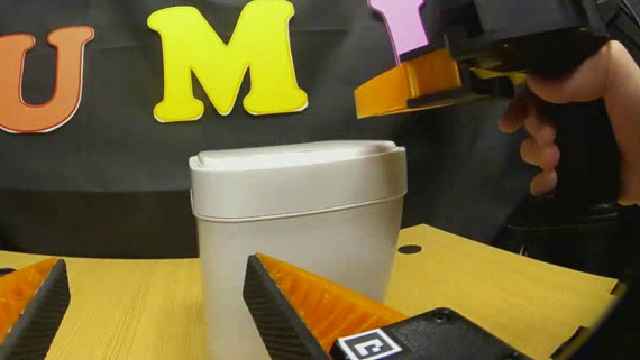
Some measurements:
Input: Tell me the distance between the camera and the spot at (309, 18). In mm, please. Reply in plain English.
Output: The distance between the lens and the spot at (309, 18) is 731 mm.
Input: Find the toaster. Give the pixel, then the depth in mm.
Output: This photo doesn't show any toaster.
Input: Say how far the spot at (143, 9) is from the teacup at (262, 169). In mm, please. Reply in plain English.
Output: I can't spot any teacup.
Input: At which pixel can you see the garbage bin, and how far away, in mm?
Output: (298, 252), 272 mm
